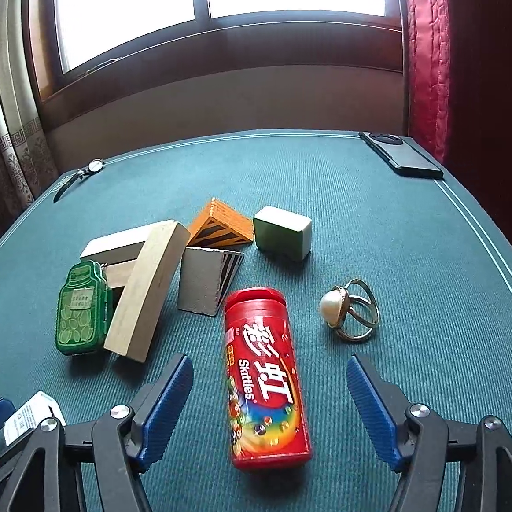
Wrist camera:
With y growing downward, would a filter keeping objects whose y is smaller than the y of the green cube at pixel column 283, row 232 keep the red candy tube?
No.
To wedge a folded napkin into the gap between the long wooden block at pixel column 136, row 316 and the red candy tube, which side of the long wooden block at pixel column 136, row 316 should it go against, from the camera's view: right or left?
Right.
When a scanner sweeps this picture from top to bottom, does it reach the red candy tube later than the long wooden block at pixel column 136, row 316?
Yes.
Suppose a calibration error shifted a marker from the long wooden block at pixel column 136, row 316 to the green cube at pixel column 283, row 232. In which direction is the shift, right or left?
Right.
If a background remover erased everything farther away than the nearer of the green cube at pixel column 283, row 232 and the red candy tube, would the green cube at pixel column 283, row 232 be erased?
Yes.
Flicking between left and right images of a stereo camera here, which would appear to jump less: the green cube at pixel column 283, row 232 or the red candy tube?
The green cube.
